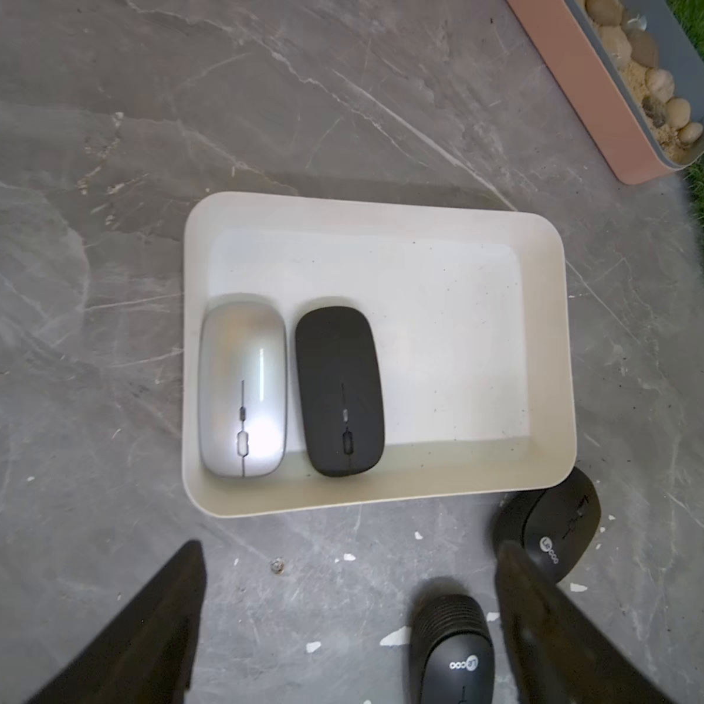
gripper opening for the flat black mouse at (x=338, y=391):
0.057m
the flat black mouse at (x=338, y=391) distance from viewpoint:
0.268m
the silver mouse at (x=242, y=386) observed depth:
0.252m
